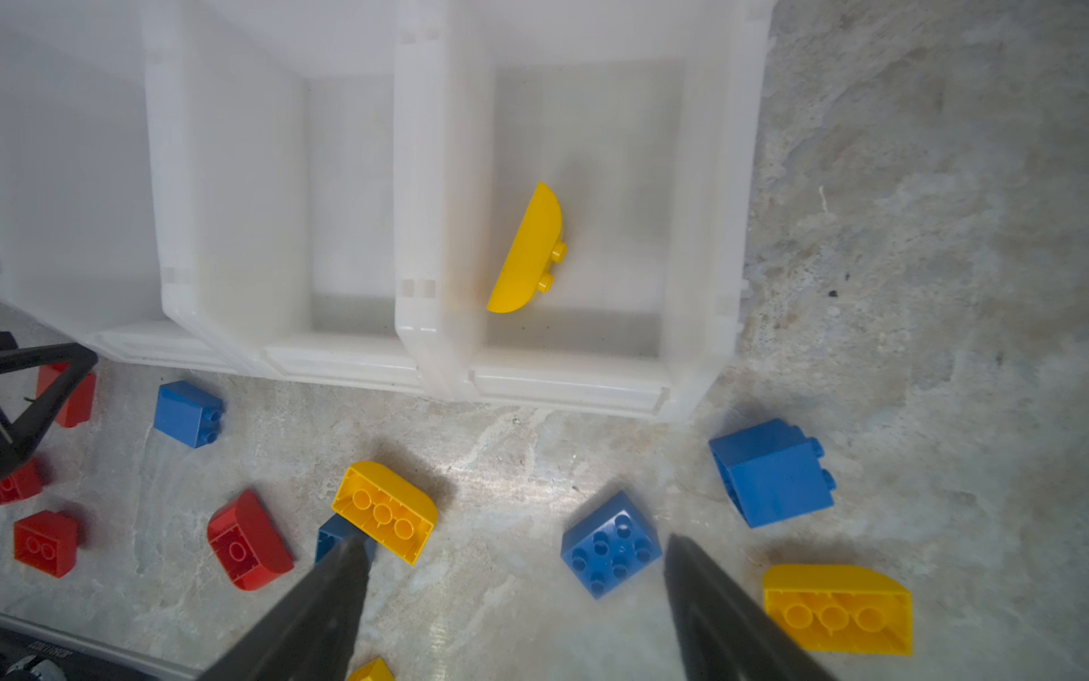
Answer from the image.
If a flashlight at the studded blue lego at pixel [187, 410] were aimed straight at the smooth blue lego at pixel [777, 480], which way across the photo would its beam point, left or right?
Right.
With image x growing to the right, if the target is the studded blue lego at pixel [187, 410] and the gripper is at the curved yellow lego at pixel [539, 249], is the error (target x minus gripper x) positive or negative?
Negative.
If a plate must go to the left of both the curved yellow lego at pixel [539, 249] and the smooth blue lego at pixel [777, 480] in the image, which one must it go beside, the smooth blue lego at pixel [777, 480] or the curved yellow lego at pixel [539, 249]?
The curved yellow lego.
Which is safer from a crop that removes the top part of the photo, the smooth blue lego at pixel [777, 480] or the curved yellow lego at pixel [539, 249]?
The smooth blue lego.
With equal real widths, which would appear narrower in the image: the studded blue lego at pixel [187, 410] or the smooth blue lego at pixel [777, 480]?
The studded blue lego.
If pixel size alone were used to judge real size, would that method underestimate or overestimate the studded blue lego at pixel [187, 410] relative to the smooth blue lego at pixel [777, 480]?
Underestimate.
